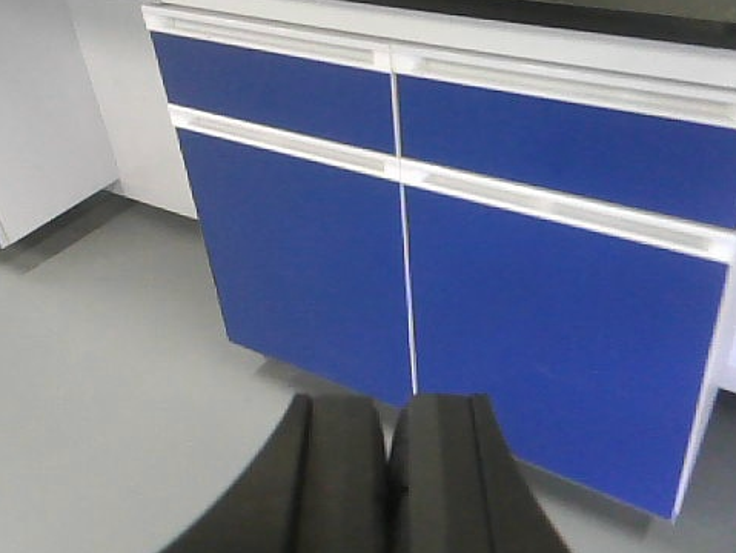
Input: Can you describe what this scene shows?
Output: A blue and white cabinet unit with drawers above doors stands over a grey floor, with a dark surface along its top. Pale panels are visible at the left, and the dark jaws of a gripper reach in from the bottom of the view.
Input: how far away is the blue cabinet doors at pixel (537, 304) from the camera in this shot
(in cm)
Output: 93.3 cm
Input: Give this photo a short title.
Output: Gripper facing lab-style cabinets
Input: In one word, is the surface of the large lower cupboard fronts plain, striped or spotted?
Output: Plain
